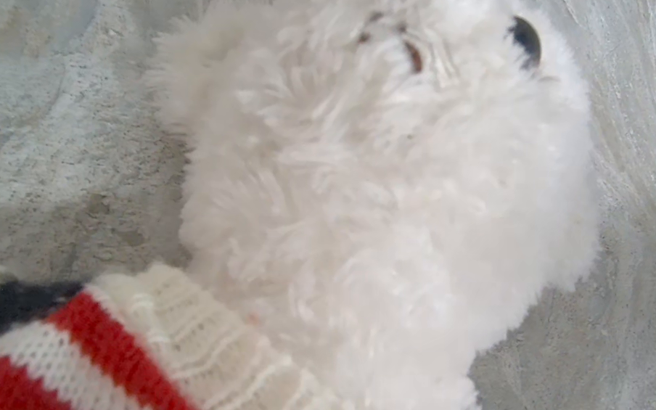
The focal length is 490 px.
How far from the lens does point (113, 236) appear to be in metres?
0.149

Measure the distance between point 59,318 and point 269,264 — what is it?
0.121ft

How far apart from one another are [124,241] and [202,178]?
0.057m

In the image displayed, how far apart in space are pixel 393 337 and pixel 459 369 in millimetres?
21

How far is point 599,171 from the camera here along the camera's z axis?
0.302 meters

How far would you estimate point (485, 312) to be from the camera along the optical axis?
105 mm

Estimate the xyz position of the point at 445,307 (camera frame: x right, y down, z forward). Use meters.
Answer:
(0.025, 0.021, 0.099)

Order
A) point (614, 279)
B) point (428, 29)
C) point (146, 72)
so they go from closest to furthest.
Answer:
point (428, 29), point (146, 72), point (614, 279)

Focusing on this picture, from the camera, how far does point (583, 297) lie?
262 millimetres

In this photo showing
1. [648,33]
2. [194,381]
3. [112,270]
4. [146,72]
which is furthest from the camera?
[648,33]

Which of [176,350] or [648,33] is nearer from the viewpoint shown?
[176,350]

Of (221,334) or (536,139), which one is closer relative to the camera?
(221,334)

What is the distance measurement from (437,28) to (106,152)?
10.6 centimetres

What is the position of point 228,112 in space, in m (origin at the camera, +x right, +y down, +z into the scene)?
(-0.021, -0.018, 0.107)

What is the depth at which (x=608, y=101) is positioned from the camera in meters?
0.328

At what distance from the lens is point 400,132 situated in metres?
0.098

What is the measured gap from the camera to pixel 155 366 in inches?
3.19

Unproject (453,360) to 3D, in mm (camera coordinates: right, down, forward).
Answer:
(27, 32, 101)

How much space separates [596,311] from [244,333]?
24.7cm

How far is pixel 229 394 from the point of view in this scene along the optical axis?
0.264 ft

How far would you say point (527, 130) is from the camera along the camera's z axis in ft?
0.359

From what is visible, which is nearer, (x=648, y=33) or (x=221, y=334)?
(x=221, y=334)
